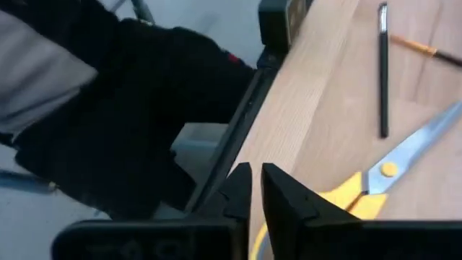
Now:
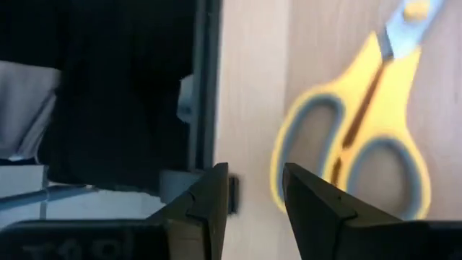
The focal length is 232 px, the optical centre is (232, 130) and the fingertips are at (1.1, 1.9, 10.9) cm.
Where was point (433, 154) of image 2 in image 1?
out of view
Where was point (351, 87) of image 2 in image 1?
[338, 200]
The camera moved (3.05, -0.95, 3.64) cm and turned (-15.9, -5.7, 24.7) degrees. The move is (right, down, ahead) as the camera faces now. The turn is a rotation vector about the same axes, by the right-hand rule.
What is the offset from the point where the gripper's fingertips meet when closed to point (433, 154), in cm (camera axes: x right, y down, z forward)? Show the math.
Match in image 1: out of view, so can't triangulate
Depth by eye ~ 10.3 cm
Right of the camera ~ 9.1 cm
Down from the camera ~ 1.1 cm
From the fingertips = (right, down, depth) - fingertips = (9.1, 1.1, 10.3) - (1.1, 1.9, 10.9) = (8.0, -0.8, -0.6) cm
Would closing now pinch that exact spot? no
